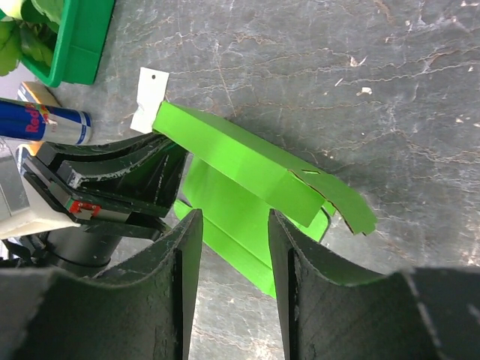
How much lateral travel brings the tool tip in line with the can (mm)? left 261 mm
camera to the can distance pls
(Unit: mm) 374 mm
